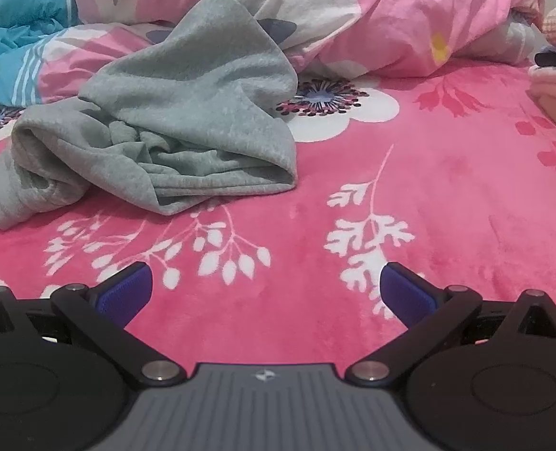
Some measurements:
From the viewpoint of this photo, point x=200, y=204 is 32.6 centimetres away.
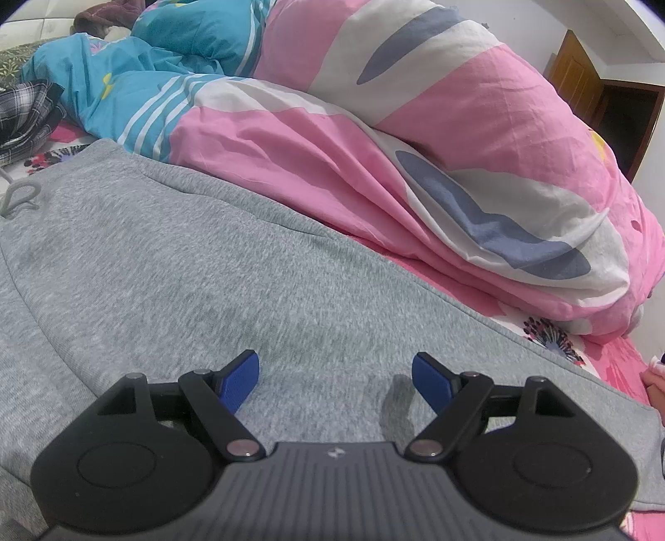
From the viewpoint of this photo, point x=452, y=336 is 21.1 centimetres away.
